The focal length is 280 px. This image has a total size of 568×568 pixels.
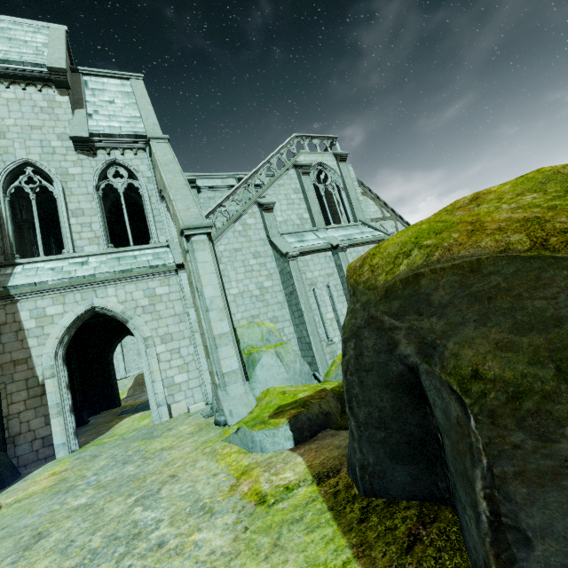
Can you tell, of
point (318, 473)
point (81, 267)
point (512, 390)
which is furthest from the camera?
point (81, 267)

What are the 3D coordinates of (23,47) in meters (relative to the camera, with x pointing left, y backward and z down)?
(12.20, -13.30, -11.07)

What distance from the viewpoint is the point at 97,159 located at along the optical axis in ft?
42.0

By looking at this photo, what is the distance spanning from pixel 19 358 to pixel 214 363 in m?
7.13

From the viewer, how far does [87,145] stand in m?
12.5

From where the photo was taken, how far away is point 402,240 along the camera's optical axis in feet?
13.5

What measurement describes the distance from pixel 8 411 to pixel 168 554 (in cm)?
968

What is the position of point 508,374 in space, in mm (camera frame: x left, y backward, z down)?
(-1643, -2082, 660)

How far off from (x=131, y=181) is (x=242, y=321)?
8406 mm

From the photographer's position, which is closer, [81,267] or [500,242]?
[500,242]

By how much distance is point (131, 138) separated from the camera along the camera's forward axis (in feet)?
43.6

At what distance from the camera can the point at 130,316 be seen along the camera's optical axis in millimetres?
11078

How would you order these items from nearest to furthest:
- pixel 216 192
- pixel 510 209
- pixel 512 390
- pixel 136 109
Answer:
pixel 512 390
pixel 510 209
pixel 136 109
pixel 216 192

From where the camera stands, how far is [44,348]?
9844 mm

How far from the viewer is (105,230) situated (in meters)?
12.1

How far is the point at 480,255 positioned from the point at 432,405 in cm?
154

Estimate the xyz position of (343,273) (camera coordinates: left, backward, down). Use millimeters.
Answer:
(-3223, -15508, -557)

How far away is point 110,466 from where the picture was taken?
6.97 metres

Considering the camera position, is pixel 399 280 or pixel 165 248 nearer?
pixel 399 280

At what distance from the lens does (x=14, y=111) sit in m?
12.0

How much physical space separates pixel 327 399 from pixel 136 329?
319 inches

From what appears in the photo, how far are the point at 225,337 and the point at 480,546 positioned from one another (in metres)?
6.96

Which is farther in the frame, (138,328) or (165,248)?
(165,248)
